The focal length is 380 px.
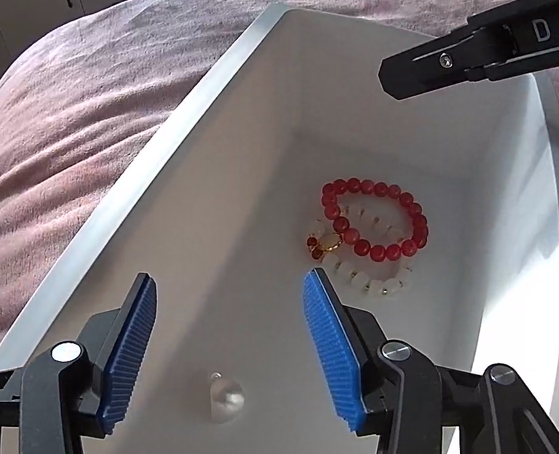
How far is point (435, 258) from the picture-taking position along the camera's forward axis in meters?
0.23

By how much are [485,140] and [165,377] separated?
0.24m

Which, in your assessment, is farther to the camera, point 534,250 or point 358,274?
point 358,274

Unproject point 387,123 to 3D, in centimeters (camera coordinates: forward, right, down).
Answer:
(25.2, 7.8, -7.0)

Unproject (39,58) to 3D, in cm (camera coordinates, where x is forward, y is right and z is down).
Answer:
(36.8, -29.8, -20.8)

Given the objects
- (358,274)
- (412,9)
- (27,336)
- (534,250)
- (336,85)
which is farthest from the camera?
(412,9)

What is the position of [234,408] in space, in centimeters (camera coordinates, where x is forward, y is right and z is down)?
(17.6, -2.0, 9.3)

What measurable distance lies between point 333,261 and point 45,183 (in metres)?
0.23

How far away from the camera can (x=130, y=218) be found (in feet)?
0.42

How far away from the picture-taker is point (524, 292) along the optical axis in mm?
137

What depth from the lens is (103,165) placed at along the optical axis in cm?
26.3

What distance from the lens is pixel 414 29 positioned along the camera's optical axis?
0.36 metres

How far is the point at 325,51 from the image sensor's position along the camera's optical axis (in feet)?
0.73

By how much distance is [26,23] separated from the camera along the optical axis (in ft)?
3.35

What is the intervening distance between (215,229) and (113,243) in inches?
3.20

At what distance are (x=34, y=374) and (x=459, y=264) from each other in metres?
0.23

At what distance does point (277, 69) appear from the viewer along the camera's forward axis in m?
0.21

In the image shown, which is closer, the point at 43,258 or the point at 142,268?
the point at 142,268

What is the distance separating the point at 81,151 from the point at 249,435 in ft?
0.82

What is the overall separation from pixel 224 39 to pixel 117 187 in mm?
280

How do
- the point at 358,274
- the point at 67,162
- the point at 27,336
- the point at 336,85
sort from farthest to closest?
the point at 67,162, the point at 336,85, the point at 358,274, the point at 27,336

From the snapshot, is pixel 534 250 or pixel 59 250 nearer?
pixel 534 250

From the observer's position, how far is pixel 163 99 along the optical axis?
11.87 inches
